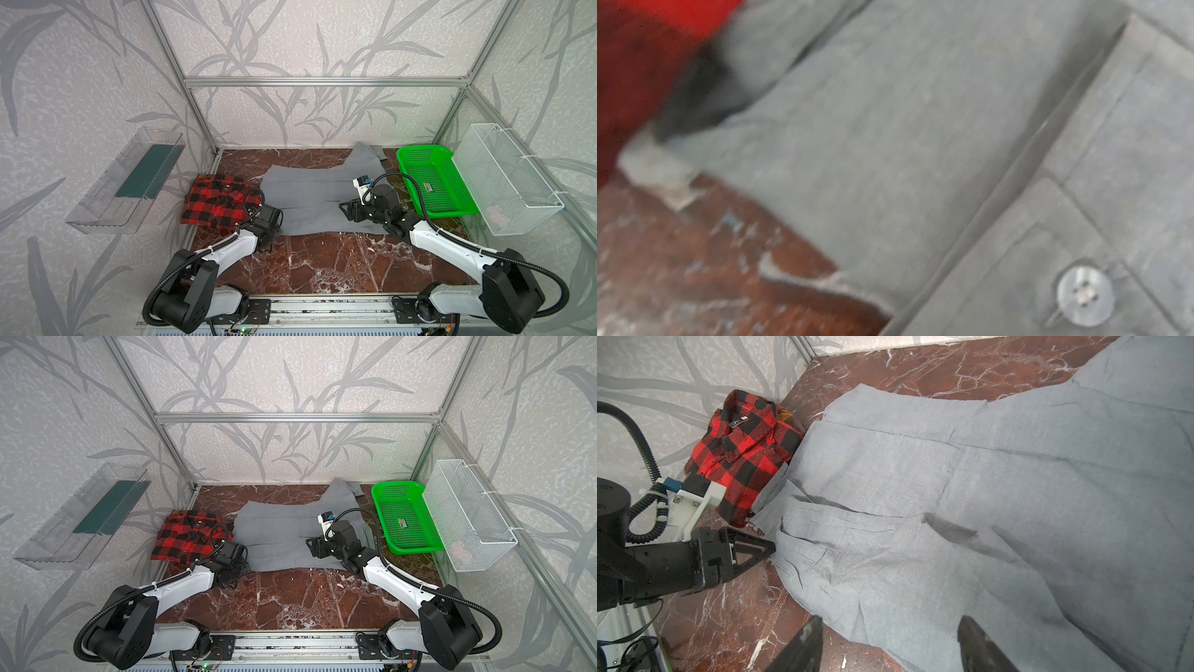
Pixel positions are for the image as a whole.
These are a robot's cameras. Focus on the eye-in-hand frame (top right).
Find the distance between the round pale button near column 1084, row 295 and the camera. (Unit: cm)
I'd estimate 9.6 cm.

For a two-finger grasp, how wide is the round pale button near column 1084, row 295? (Unit: cm)
1.4 cm

